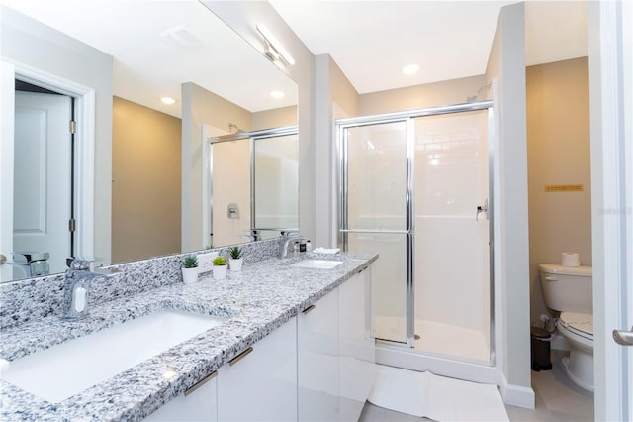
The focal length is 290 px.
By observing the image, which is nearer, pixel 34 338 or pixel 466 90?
pixel 34 338

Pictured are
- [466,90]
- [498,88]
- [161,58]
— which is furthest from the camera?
[466,90]

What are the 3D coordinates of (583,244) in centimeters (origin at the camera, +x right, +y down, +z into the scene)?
(227, 28, 243)

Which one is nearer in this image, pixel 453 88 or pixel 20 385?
pixel 20 385

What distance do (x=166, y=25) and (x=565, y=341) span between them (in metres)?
3.64

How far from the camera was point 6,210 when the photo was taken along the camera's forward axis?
2.42ft

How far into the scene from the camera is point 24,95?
0.76m

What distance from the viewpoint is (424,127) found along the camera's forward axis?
3105 millimetres

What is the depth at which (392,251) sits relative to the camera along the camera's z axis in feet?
8.34

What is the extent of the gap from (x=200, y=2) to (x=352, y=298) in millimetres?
1603

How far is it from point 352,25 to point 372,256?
1615 millimetres

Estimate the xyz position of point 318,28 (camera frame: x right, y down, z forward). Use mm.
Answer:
(18, -1307, 2045)

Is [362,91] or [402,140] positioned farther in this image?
[362,91]

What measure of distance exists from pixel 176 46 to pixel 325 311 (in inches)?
51.4

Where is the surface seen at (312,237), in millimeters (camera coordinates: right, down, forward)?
(-37, 218, 2377)

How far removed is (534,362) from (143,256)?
2.79m

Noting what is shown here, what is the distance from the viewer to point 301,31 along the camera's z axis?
208 cm

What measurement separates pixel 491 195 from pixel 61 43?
2.36 metres

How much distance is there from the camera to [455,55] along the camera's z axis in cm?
240

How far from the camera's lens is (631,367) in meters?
0.67

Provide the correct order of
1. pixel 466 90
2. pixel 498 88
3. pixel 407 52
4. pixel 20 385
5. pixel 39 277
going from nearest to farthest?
pixel 20 385 → pixel 39 277 → pixel 498 88 → pixel 407 52 → pixel 466 90

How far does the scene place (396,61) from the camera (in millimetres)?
2506

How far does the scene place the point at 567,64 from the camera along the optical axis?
249cm
